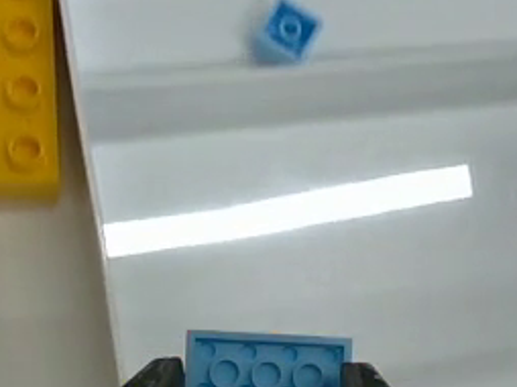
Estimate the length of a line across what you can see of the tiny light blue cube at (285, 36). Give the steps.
Real size ≈ 1.5 cm
Edge pixels: (264, 26), (308, 48)
Size in pixels = sqrt((308 - 264)^2 + (48 - 26)^2) = 49 px
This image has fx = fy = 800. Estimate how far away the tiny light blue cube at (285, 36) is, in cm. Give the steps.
Distance from the camera = focal length * real size / size in pixels = 800 * 1.5 / 49 = 24.5 cm
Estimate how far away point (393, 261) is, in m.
0.247
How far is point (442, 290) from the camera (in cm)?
25.0
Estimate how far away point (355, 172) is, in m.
0.247
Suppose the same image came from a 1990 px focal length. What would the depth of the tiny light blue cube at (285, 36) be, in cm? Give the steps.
Distance from the camera = focal length * real size / size in pixels = 1990 * 1.5 / 49 = 60.9 cm
